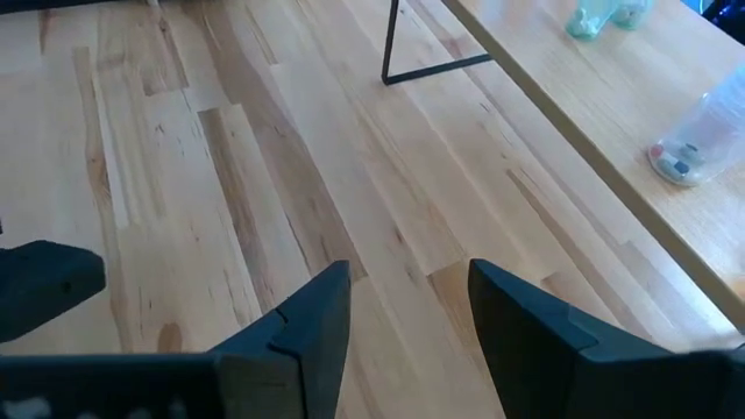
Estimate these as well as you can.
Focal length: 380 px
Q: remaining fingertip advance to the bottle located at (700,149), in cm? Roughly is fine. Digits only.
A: 9
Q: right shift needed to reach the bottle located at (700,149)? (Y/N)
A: Y
